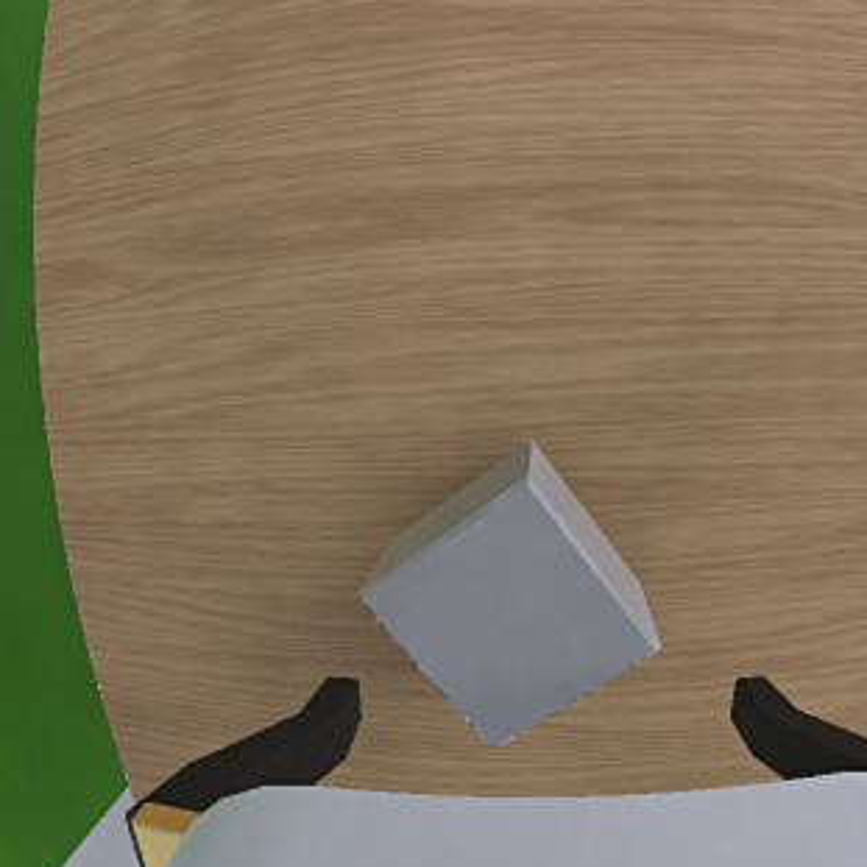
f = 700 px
> So how far away from us is the block in this picture?
The block sits about 15.1 cm away.
> Is it a move to the right to line the TCP up with the point at (581,207)?
Yes
> Need to align with the block: what's my horizontal and vertical correction?
Jog 0.8 cm to the left and 1.9 cm up.
> In the image, to point at the point at (581,207), up or down for the end effector?
Should be up.
> What is the remaining forward travel for the fingers to reach the point at (581,207)?
Estimated 5.4 cm.
